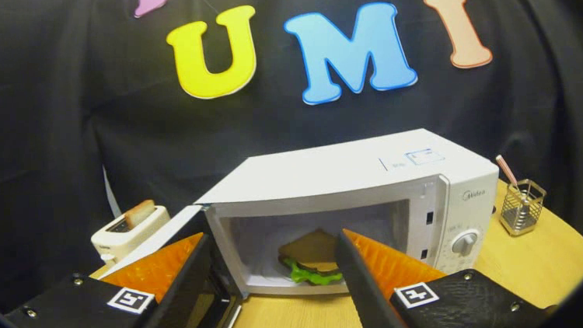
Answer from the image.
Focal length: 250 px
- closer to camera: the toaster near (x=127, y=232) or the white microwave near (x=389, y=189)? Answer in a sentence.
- When the toaster near (x=127, y=232) and the white microwave near (x=389, y=189) are compared by distance to the camera, the closer is the white microwave.
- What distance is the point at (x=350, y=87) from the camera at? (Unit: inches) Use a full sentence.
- The camera's distance to the point at (x=350, y=87) comes out to 26.1 inches.
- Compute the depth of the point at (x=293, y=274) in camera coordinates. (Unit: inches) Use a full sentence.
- The camera's distance to the point at (x=293, y=274) comes out to 14.4 inches.
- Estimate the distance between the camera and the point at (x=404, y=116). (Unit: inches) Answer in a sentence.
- The camera sees the point at (x=404, y=116) at a depth of 25.9 inches.
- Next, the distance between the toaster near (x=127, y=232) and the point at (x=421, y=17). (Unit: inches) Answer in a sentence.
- Taking depth into account, the toaster near (x=127, y=232) and the point at (x=421, y=17) are 37.9 inches apart.
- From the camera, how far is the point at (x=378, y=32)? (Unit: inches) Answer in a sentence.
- From the viewpoint of this photo, the point at (x=378, y=32) is 23.6 inches away.
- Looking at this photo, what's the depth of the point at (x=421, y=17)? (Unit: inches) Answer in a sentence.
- In camera coordinates, the point at (x=421, y=17) has a depth of 21.8 inches.
